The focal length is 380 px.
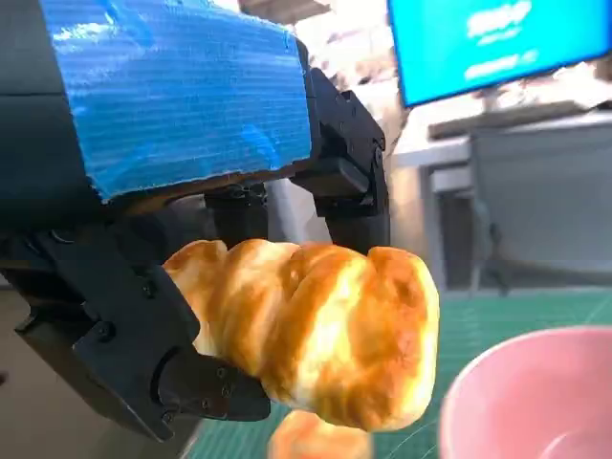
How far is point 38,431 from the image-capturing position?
1.258m

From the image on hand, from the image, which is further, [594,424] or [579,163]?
[579,163]

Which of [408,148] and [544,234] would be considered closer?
[544,234]

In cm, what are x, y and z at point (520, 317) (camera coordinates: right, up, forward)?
(23.6, -9.4, 40.7)

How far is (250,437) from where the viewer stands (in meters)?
0.332

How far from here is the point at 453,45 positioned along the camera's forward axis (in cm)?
107.0

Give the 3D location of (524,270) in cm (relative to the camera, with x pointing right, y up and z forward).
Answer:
(59.6, -10.4, 101.0)

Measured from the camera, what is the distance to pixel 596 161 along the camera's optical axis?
79.6 centimetres

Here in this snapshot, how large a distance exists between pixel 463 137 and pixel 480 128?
0.052 m

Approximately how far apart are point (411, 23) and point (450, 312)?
0.934 meters

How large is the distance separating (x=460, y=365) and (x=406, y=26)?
101.1cm

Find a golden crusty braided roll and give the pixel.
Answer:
[306, 331]

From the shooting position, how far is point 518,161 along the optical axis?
87.2cm

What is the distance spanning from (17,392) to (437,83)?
191.5cm

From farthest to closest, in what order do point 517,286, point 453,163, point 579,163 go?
point 517,286
point 453,163
point 579,163

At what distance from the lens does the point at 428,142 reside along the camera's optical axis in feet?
3.703

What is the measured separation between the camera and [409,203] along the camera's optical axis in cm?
283.2

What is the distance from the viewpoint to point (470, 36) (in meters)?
1.059
